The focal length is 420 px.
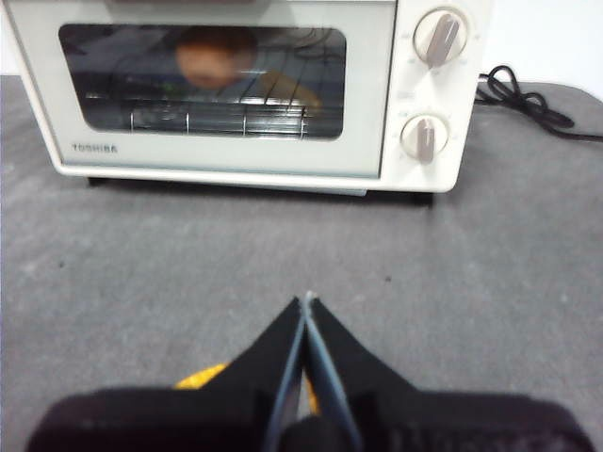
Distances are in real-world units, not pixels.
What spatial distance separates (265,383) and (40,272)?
11.92 inches

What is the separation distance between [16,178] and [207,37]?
26.4 cm

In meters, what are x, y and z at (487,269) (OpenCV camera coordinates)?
(0.137, 0.035, 0.327)

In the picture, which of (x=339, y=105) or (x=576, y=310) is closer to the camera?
(x=576, y=310)

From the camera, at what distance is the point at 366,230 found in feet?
1.206

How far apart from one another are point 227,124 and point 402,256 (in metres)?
0.184

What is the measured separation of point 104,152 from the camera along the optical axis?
1.260 ft

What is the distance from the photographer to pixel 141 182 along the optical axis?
1.414 feet

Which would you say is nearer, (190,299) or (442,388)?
(442,388)

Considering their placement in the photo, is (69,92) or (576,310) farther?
(69,92)

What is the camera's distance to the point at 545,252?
346mm

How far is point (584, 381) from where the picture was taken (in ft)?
0.810

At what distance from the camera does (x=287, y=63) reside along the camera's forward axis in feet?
1.083

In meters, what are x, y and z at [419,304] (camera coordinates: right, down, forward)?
(0.077, 0.056, 0.296)

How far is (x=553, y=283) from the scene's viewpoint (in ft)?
1.037

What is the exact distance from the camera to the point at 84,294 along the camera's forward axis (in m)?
0.298

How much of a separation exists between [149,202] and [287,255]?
0.153 metres

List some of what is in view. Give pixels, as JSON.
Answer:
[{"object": "shut oven", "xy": [227, 94]}]
